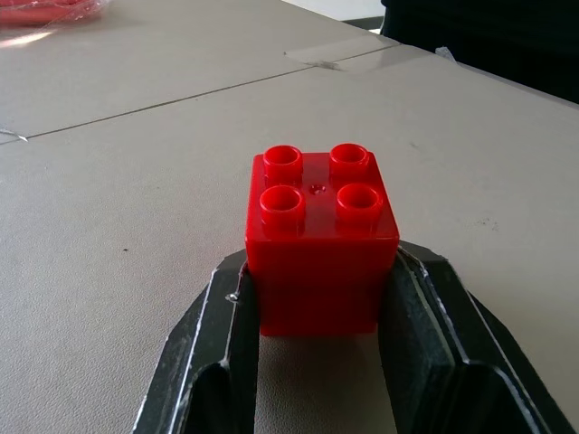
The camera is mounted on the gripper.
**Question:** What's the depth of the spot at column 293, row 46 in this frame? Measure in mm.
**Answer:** Roughly 272 mm

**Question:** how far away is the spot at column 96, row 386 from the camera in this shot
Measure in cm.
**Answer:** Roughly 8 cm

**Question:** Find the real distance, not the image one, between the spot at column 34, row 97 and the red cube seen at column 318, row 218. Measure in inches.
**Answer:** Roughly 8 in

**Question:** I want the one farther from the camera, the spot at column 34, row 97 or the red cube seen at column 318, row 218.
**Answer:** The spot at column 34, row 97

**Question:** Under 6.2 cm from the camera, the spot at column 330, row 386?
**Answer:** No

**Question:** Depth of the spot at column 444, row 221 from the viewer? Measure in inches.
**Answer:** Roughly 5 in

